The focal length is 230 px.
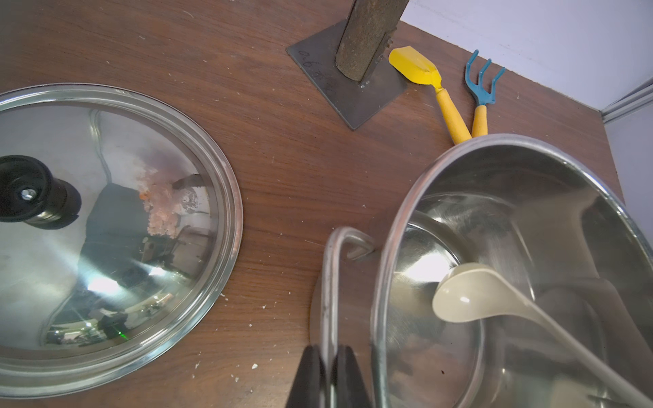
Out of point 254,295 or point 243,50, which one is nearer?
point 254,295

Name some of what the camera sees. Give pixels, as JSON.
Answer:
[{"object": "pot handle", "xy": [329, 283]}]

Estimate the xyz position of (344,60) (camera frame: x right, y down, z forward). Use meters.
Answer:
(0.027, -0.213, 0.336)

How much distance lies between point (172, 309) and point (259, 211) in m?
0.125

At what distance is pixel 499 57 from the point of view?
50.4 cm

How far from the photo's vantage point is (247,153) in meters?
0.291

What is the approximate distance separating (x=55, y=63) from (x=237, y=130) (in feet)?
0.634

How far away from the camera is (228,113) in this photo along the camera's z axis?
0.298 m

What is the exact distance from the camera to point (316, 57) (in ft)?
1.198

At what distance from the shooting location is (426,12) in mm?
436

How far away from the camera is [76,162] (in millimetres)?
222

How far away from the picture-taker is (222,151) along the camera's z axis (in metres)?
0.273

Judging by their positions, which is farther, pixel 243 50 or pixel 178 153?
pixel 243 50

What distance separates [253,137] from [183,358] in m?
0.240

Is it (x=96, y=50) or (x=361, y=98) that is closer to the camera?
(x=96, y=50)

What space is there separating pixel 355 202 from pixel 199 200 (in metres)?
0.195

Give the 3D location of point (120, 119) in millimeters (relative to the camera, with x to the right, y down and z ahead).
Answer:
(-223, -96, 246)

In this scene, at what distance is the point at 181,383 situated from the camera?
20.9 centimetres
